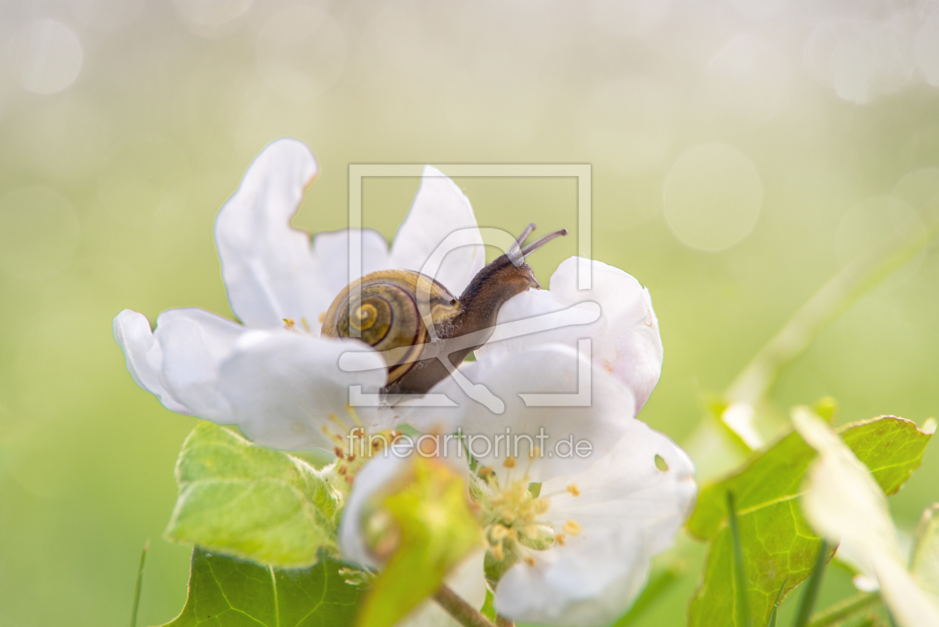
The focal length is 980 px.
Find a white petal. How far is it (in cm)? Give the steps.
Location: (261, 377)
Edges: (156, 345), (374, 409)
Apparent size = √((374 - 156)² + (409 - 345)²) = 227 px
Physical size ≈ 2.5 cm
Distance from the camera = focal length × physical size / apparent size = 980 × 2.5 / 227 = 10.8 cm
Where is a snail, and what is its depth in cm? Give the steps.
Location: (447, 312)
Edges: (323, 335), (566, 233)
Apparent size = √((566 - 323)² + (335 - 233)²) = 264 px
Physical size ≈ 3.2 cm
Distance from the camera = focal length × physical size / apparent size = 980 × 3.2 / 264 = 11.9 cm
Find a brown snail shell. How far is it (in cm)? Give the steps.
Location: (390, 315)
Edges: (324, 319), (461, 309)
Apparent size = √((461 - 324)² + (319 - 309)²) = 137 px
Physical size ≈ 1.7 cm
Distance from the camera = focal length × physical size / apparent size = 980 × 1.7 / 137 = 12.2 cm
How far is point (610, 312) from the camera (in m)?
0.118
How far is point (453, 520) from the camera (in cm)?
9.1
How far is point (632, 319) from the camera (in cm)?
11.8
